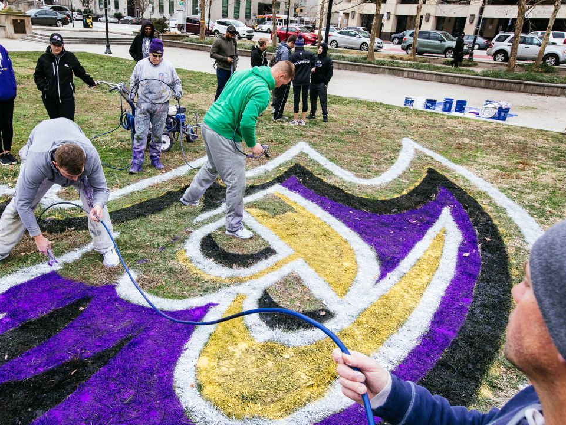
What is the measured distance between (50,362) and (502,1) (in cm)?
5577

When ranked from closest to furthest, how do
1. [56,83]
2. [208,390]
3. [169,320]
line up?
[208,390], [169,320], [56,83]

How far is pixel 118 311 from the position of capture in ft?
13.0

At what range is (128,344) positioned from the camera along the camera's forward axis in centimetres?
358

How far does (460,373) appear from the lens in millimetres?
3663

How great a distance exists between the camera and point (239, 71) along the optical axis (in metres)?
5.06

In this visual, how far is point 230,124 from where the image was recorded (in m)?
4.88

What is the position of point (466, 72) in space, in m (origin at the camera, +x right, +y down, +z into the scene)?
(8.56, -6.57, 20.72)

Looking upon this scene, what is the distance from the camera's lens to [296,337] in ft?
12.7

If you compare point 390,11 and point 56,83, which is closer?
point 56,83

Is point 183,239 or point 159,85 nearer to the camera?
point 183,239

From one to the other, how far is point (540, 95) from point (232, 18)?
57036 millimetres

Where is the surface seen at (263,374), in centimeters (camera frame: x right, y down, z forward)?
(-16, 129, 344)

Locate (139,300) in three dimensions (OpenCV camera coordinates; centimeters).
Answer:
(-139, 85, 413)

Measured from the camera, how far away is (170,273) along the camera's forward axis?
181 inches

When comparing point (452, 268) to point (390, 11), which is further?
point (390, 11)

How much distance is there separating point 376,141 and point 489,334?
6.21 metres

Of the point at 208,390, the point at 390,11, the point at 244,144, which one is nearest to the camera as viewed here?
the point at 208,390

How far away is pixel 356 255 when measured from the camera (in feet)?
17.4

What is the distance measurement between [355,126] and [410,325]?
745 centimetres

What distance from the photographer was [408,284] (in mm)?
4868

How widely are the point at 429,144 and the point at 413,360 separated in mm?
6997

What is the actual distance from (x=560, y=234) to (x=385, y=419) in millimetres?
1134
